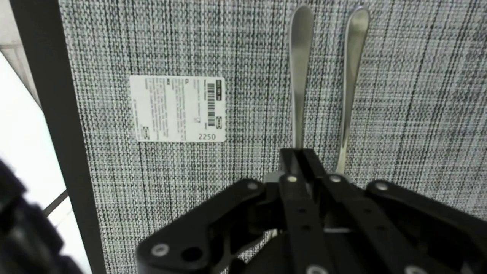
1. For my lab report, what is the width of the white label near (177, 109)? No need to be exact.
62 mm.
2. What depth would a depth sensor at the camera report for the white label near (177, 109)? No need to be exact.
186 mm.
